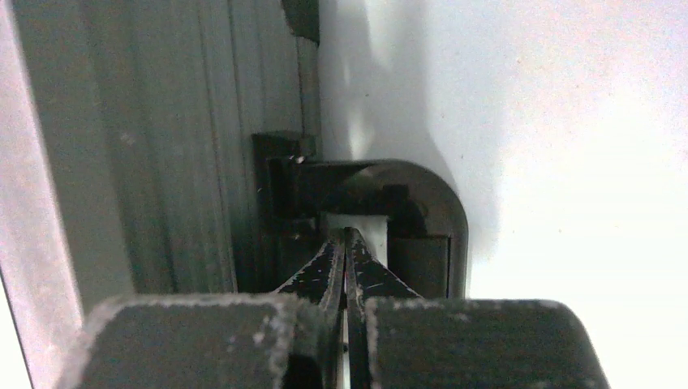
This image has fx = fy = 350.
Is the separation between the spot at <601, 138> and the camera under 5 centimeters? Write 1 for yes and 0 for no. 0
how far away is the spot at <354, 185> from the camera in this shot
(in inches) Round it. 5 inches from the camera.
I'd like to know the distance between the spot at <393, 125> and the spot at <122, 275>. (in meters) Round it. Looks like 0.10 meters.
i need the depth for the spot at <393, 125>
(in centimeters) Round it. The camera is 14 centimeters from the spot at <393, 125>.
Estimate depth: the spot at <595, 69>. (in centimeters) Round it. Roughly 9 centimeters.
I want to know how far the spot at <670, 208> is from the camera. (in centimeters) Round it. I'd estimate 9 centimeters.
